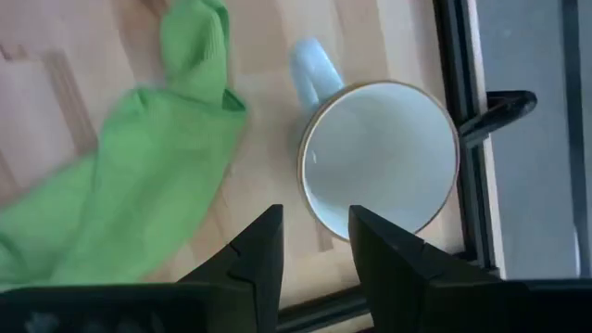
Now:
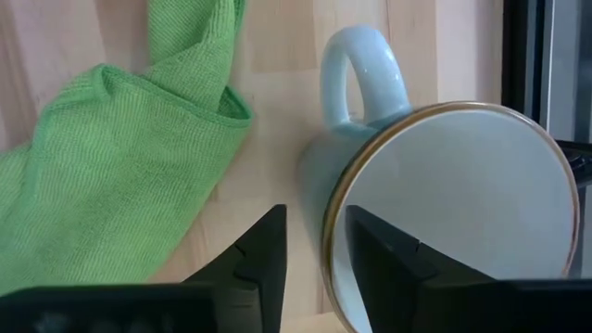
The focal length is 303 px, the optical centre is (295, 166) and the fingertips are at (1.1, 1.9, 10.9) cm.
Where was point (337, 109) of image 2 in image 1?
[310, 93]
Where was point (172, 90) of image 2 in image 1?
[189, 97]
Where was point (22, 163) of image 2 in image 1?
[92, 166]
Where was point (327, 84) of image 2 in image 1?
[297, 77]
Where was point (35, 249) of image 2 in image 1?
[107, 225]
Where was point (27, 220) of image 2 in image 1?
[99, 206]
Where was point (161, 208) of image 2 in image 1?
[192, 185]
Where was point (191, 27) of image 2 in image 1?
[194, 50]
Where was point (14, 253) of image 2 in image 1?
[93, 230]
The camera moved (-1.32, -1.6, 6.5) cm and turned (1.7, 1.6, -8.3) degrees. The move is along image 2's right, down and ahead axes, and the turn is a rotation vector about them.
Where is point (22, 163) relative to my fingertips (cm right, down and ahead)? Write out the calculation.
Match in image 1: (92, 166)
Lens distortion: small
Without the rotation = (92, 166) rotated by (-1.7, -1.6, 8.3) degrees = (81, 145)
Disparity in x = 81 − 22 = 59 px
Pixels from centre = 81 − 295 = -214 px
Depth = (focal length × move right − pixels from centre × move ahead) ÷ disparity = (303 × (-1.32) − (-214) × 6.5) ÷ 59 = (-399.96 − (-1391)) ÷ 59 = 991.04 ÷ 59 = 16.8 cm
Right of the camera ≈ -15.4 cm
Down from the camera ≈ -0.2 cm
Offset = (right, down, depth) − fingertips = (-15.4, -0.2, 16.8) − (1.1, 1.9, 10.9) = (-16.5, -2.1, 5.9) cm
Between the fingers? no
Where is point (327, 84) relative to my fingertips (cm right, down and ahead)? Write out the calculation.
Match in image 1: (297, 77)
Lens distortion: small
Without the rotation = (297, 77) rotated by (-1.7, -1.6, 8.3) degrees = (301, 87)
Disparity in x = 301 − 327 = -26 px
Pixels from centre = 301 − 295 = 6 px
Depth = (focal length × move right − pixels from centre × move ahead) ÷ disparity = (303 × (-1.32) − 6 × 6.5) ÷ (-26) = (-399.96 − 39) ÷ (-26) = -438.96 ÷ (-26) = 16.9 cm
Right of the camera = (x − centre x) × depth ÷ focal length = (327 − 295) × 16.9 ÷ 303 = 1.8 cm
Down from the camera = (y − centre y) × depth ÷ focal length = (84 − 166) × 16.9 ÷ 303 = -4.6 cm
Offset = (right, down, depth) − fingertips = (1.8, -4.6, 16.9) − (1.1, 1.9, 10.9) = (0.7, -6.5, 6.0) cm
Between the fingers? no
